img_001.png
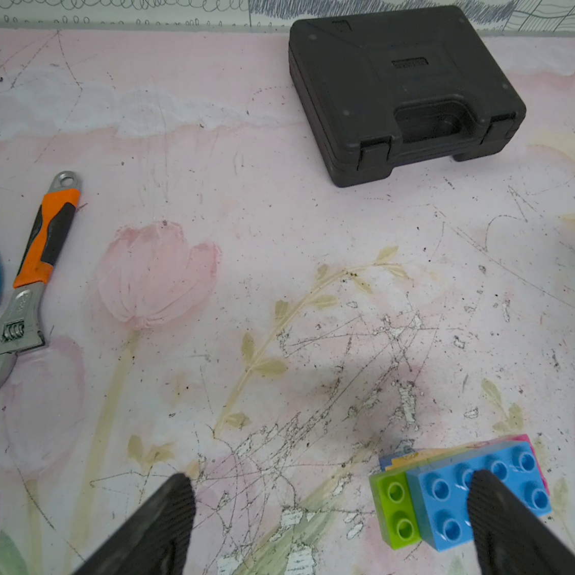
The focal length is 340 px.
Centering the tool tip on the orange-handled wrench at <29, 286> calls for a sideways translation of 264 mm left.
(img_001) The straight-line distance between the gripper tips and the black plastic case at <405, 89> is 386 mm.
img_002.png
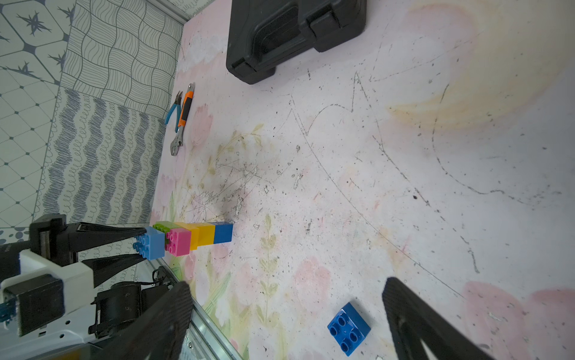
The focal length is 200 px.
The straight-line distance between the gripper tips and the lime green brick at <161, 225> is 302 mm.
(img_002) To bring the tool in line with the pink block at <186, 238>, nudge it left.
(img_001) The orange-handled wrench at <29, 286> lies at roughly 300 mm from the camera.
